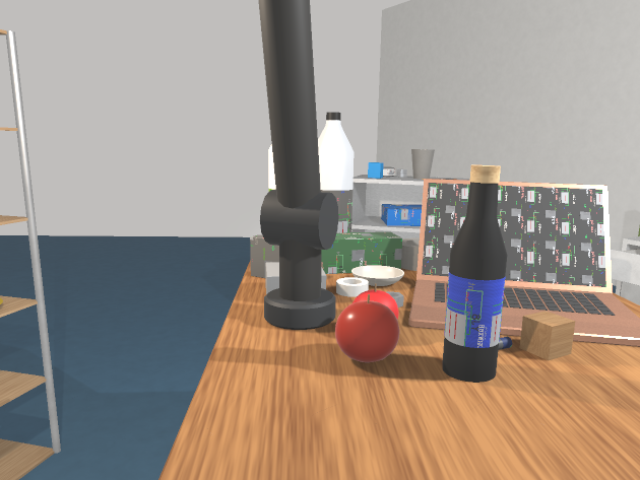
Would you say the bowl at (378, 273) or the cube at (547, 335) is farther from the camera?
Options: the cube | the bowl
the bowl
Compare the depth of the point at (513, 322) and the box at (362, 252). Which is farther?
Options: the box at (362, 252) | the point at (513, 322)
the box at (362, 252)
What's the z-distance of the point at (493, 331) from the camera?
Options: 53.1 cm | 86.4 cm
53.1 cm
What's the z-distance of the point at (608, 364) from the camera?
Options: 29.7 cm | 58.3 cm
58.3 cm
